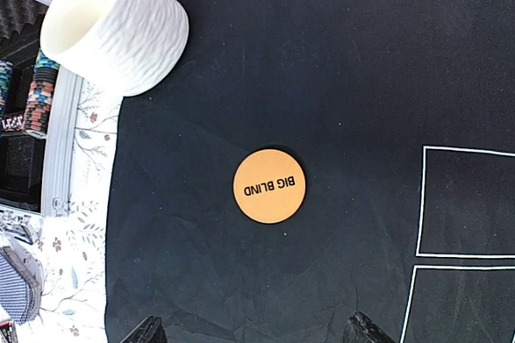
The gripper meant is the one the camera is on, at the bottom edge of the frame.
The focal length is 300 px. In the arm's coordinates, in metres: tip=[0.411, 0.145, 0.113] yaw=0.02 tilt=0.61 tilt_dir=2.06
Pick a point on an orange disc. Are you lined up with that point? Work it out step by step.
Orange disc: at (269, 180)
Where the gripper would land if lowered straight down: (300, 270)
Error right in the image ≈ -0.019 m
Error up in the image ≈ 0.060 m
Image right, in the arm's axes = (cos(yaw), sin(yaw)) = (cos(0.02), sin(0.02)) = (1.000, 0.020)
Image up, in the arm's axes = (-sin(yaw), cos(yaw)) = (-0.020, 1.000)
Move = error right · image right + error up · image up = -0.019 · (1.000, 0.020) + 0.060 · (-0.020, 1.000) = (-0.020, 0.060) m
Goal = tip + move = (0.411, 0.145) + (-0.020, 0.060) = (0.391, 0.205) m
Length of the move = √((-0.020)² + 0.060²) = 0.063 m
Lined up (within 0.02 m)? 0.063 ≥ 0.02, so no
